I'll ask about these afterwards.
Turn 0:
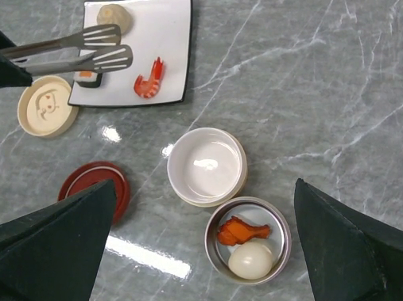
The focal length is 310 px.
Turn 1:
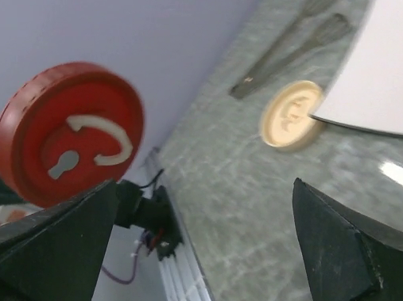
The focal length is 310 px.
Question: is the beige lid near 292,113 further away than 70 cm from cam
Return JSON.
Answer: {"answer": false}

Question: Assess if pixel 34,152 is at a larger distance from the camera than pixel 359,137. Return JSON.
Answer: {"answer": false}

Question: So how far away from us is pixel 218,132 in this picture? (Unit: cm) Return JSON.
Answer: {"answer_cm": 66.4}

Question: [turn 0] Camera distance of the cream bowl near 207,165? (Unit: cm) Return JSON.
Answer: {"answer_cm": 48.5}

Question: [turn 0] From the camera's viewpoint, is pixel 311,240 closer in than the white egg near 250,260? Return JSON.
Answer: {"answer": true}

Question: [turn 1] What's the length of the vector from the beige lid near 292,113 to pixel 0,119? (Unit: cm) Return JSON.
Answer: {"answer_cm": 40.0}

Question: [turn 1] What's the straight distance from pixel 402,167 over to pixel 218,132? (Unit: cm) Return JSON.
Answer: {"answer_cm": 39.0}

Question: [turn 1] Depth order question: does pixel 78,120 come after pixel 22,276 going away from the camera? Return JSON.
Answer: {"answer": true}

